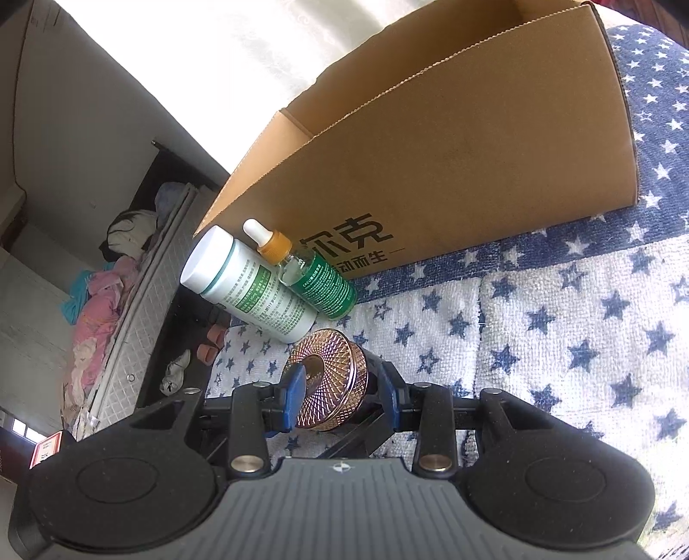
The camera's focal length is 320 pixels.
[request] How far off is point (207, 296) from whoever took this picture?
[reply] about 22.0 cm
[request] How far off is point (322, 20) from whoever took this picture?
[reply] about 67.7 cm
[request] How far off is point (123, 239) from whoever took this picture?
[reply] about 208.4 cm
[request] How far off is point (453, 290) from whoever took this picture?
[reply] about 18.2 cm
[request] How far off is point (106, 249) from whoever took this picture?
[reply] about 219.1 cm
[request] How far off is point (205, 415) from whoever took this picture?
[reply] about 8.2 cm
